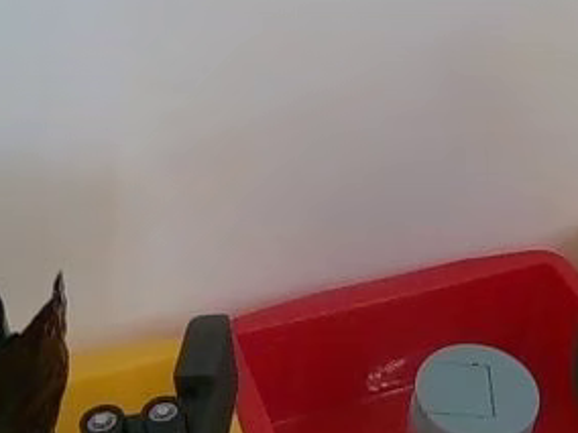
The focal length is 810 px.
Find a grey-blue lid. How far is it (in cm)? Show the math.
Position in the image: (477, 395)
Opposite edges: (414, 390), (531, 425)
Size in pixels = sqrt((531 - 414)^2 + (425 - 390)^2) = 122 px
True size ≈ 4.7 cm
Distance from the camera = focal length * true size / size in pixels = 810 * 4.7 / 122 = 31.2 cm
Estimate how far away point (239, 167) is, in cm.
32.9
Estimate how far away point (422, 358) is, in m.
0.414
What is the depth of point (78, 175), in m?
0.304
